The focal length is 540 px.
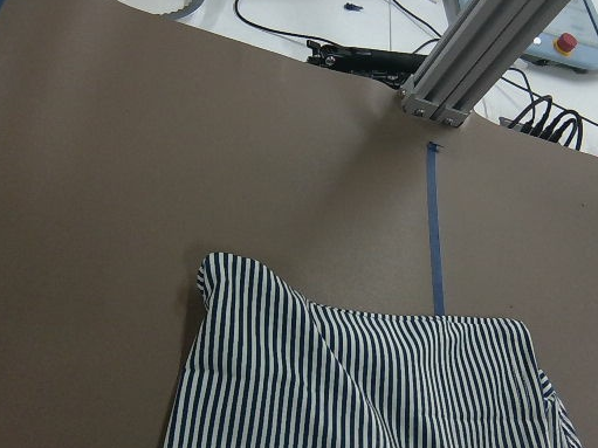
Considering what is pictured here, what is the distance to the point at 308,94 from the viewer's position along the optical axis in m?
0.515

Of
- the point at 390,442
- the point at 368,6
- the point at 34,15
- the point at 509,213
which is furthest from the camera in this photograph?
the point at 368,6

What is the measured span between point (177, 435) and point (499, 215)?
35.3 centimetres

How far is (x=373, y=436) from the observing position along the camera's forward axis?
0.374 meters

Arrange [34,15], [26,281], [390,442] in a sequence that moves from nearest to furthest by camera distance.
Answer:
1. [26,281]
2. [390,442]
3. [34,15]

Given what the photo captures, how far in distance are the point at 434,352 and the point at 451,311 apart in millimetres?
44

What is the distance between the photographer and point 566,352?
472mm

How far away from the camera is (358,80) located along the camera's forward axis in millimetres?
545

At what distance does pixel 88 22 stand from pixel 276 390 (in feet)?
1.125

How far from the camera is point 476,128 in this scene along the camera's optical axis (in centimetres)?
57.1

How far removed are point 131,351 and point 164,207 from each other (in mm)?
110

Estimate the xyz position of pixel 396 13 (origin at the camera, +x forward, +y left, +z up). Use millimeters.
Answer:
(800, -145, 314)

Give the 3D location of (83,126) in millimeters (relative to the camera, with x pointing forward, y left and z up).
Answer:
(423, 164, 74)

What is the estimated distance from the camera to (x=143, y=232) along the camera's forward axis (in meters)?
0.400

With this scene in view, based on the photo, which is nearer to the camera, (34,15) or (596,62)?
(34,15)

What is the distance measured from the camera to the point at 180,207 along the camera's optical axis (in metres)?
0.419

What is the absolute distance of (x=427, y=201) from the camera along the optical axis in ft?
1.641

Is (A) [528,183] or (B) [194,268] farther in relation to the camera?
(A) [528,183]

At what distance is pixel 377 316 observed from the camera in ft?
1.405

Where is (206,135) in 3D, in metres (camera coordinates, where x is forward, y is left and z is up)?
(0.456, 0.077, 0.074)

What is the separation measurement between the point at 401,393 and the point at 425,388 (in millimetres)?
21

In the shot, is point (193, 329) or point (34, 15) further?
point (34, 15)

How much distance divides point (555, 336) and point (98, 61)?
1.503ft
